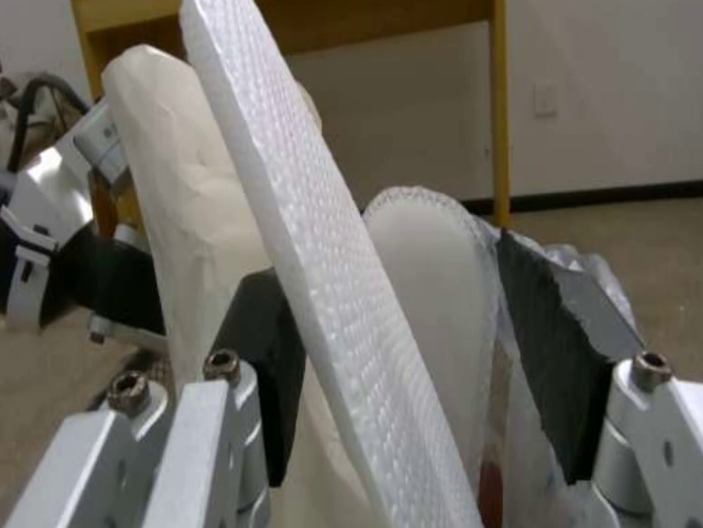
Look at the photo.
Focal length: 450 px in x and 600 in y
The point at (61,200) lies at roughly 0.22 m from the camera.
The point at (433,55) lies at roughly 1.68 m from the camera.
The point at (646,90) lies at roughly 1.60 m from the camera.
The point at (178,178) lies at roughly 0.19 m from the camera.
